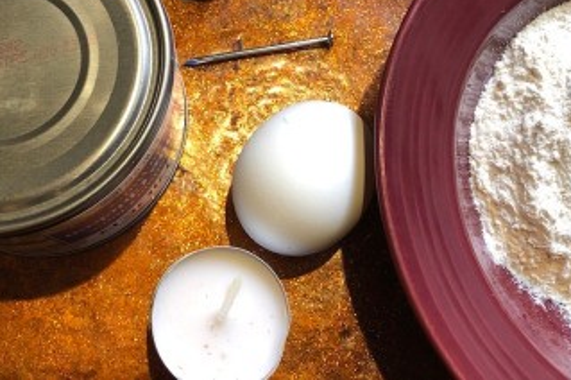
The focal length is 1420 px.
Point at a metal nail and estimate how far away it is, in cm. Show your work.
Pixel: (264, 51)
Edges: (183, 63), (333, 38)
Size in the image = √((333 - 183)² + (63 - 38)²) = 152 px
Real size ≈ 4.3 cm
Depth = focal length × real size / size in the image = 1420 × 4.3 / 152 = 40.2 cm
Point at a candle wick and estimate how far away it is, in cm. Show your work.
Pixel: (228, 300)
Edges: (217, 323), (238, 278)
Size in the image = √((238 - 217)² + (323 - 278)²) = 50 px
Real size ≈ 1.3 cm
Depth = focal length × real size / size in the image = 1420 × 1.3 / 50 = 36.9 cm
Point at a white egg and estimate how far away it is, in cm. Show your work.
Pixel: (303, 178)
Edges: (269, 250), (339, 104)
Size in the image = √((339 - 269)² + (250 - 104)²) = 162 px
Real size ≈ 4.1 cm
Depth = focal length × real size / size in the image = 1420 × 4.1 / 162 = 35.9 cm
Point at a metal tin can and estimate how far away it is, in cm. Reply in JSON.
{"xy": [13, 85], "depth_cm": 34.3}
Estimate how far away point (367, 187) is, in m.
0.37
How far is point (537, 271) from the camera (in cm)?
36.7
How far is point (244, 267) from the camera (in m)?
0.37
